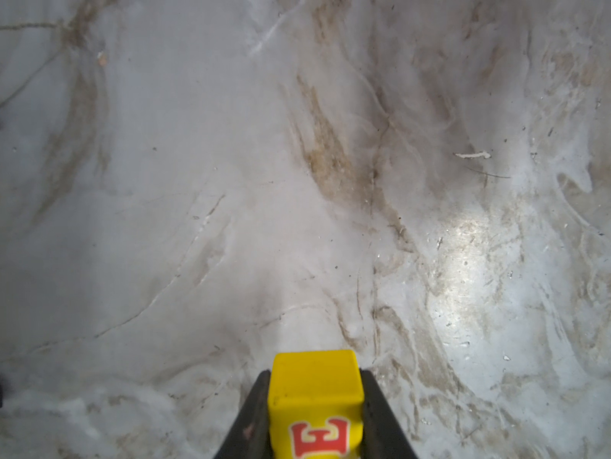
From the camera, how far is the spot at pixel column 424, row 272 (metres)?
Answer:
Its depth is about 0.136 meters.
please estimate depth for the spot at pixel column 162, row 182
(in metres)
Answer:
It's roughly 0.131 meters from the lens.
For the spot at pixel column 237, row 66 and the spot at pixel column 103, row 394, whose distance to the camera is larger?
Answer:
The spot at pixel column 103, row 394, by depth.
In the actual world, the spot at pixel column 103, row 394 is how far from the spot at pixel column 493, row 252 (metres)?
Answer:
0.227 meters
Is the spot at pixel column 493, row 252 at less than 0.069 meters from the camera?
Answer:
No.
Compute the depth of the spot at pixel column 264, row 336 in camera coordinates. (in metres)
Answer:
It's roughly 0.141 meters from the lens.
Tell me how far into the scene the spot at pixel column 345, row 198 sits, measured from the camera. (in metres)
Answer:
Approximately 0.131 meters.
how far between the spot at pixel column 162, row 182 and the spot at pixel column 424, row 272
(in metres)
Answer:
approx 0.141 meters
